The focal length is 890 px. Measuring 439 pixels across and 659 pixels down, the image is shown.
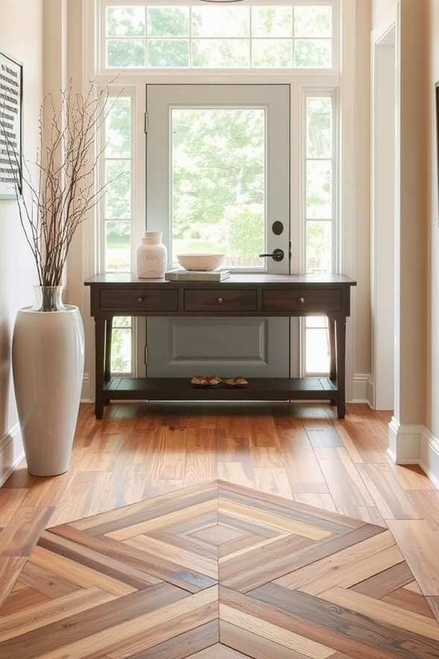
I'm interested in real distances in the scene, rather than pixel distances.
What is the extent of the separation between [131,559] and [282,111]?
3167 millimetres

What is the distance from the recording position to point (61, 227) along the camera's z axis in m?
4.56

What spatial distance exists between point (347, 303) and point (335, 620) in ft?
8.47

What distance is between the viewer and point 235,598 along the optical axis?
9.31 ft

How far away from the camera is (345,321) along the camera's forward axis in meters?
5.21

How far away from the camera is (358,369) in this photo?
5.60 m

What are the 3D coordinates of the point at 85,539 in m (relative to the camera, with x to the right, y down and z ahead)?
(-0.49, 0.76, 3.34)

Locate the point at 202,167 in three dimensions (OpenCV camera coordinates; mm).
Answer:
(-108, -1003, 5456)

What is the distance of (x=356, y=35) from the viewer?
5292 mm

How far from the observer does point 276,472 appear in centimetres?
417

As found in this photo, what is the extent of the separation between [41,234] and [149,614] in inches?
98.9

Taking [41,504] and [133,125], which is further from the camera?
[133,125]

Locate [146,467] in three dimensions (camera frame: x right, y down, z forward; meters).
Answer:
(-0.34, 0.64, 4.25)

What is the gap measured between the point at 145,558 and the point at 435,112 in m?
2.23

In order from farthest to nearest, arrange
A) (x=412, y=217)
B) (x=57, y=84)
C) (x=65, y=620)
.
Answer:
(x=57, y=84) → (x=412, y=217) → (x=65, y=620)

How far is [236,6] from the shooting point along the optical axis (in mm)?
5363

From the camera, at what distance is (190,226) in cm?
550

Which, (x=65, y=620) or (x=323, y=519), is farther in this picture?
(x=323, y=519)

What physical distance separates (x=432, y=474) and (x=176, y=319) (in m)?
2.01

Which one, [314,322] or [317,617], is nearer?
[317,617]

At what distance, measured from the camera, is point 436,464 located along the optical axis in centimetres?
402

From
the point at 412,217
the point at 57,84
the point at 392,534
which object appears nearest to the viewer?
the point at 392,534

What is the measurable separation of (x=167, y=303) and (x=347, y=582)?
2.40 m
